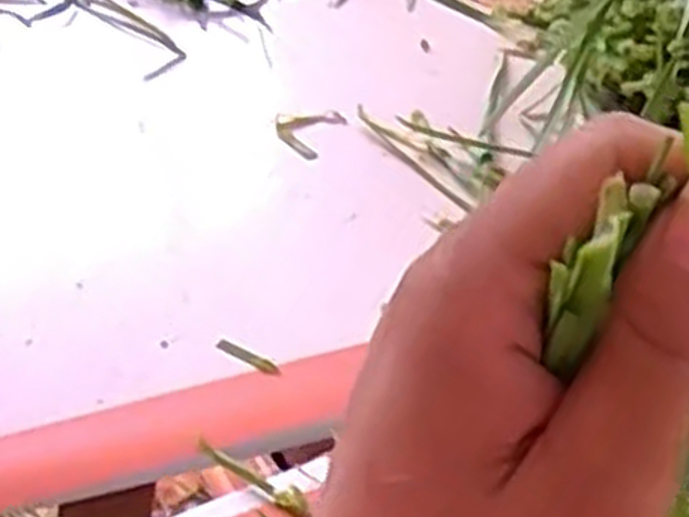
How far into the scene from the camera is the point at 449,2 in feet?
2.34

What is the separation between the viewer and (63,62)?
628mm

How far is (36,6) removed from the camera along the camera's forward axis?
0.67 m

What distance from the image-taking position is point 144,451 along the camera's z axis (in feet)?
1.39

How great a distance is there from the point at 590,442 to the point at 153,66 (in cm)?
49.5

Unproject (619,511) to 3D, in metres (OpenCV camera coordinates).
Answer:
(0.046, 0.042, 0.187)

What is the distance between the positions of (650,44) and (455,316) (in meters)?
0.43

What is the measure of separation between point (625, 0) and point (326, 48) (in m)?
0.17

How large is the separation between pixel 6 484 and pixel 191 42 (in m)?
0.33

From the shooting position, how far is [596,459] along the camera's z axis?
188mm

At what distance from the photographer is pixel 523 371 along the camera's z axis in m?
0.20

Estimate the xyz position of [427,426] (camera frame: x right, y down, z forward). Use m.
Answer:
(0.014, 0.028, 0.192)

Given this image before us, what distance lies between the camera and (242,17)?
683 mm

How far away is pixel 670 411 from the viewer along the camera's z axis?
0.631 ft

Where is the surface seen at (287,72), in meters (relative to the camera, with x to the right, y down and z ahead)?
(-0.033, -0.107, 0.629)

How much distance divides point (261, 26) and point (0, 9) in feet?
0.52

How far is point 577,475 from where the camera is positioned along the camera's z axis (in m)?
0.19
